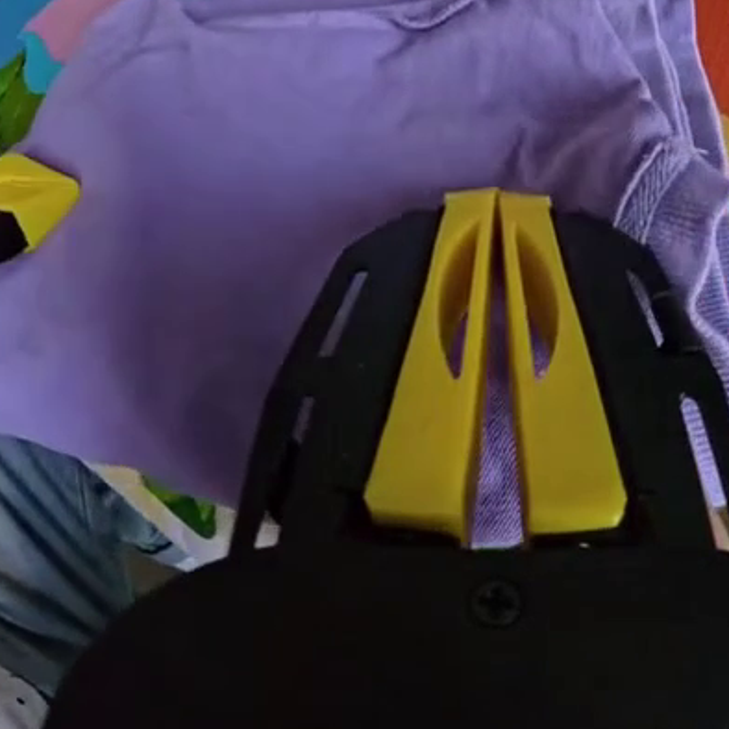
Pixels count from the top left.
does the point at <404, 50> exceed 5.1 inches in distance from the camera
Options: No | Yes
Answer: Yes
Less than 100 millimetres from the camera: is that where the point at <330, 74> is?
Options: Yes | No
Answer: No
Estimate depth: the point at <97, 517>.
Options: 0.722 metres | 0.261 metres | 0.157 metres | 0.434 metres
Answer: 0.722 metres
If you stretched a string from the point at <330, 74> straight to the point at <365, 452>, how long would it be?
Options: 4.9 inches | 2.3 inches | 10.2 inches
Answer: 10.2 inches
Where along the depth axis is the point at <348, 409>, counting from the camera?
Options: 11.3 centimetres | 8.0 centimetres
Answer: 8.0 centimetres
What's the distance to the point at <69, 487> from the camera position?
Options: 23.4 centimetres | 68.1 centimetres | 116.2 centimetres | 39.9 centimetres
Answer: 68.1 centimetres
